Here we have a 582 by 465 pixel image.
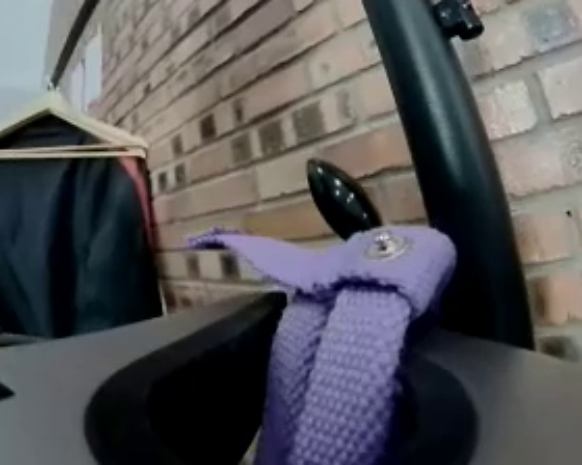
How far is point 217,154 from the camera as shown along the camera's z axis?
52.0 cm

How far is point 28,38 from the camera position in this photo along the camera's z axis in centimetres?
172.1

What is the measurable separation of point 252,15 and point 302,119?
0.21 metres

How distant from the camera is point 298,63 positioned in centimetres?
38.2

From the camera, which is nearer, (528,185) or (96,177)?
(528,185)

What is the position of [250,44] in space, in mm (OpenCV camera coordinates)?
(-67, -293, 432)

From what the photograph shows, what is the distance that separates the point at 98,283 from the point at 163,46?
0.54 meters

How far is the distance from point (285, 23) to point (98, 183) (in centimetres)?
53.3

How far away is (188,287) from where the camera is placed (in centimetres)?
64.4

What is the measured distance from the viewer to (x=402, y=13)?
8.3 centimetres

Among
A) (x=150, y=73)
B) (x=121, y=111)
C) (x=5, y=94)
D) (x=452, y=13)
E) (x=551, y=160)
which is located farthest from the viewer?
(x=5, y=94)

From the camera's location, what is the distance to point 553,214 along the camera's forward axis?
0.24m

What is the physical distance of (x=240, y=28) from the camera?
44.1cm

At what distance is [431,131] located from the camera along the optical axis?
3.52 inches

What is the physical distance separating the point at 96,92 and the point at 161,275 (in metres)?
0.72

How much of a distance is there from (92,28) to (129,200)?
0.93m

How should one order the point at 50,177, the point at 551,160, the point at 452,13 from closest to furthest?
1. the point at 452,13
2. the point at 551,160
3. the point at 50,177

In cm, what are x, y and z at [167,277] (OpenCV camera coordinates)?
(-27.2, 10.7, 69.8)

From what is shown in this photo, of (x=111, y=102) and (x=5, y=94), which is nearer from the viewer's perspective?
(x=111, y=102)

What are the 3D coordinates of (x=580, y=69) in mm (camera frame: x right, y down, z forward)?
(260, -124, 191)

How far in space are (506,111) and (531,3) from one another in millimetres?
111

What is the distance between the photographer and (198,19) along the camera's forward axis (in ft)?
1.67

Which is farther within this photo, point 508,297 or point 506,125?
point 506,125
